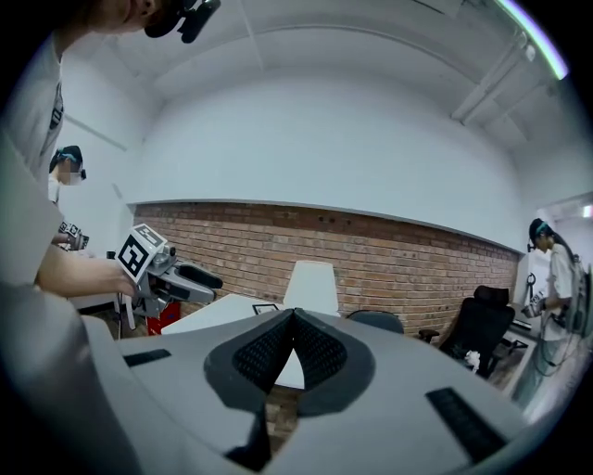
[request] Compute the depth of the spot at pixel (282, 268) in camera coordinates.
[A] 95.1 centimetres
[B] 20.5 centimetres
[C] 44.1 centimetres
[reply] [A] 95.1 centimetres
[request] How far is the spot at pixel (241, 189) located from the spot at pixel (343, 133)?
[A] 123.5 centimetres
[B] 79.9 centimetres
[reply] [B] 79.9 centimetres
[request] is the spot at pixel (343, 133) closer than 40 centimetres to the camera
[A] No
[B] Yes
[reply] [A] No
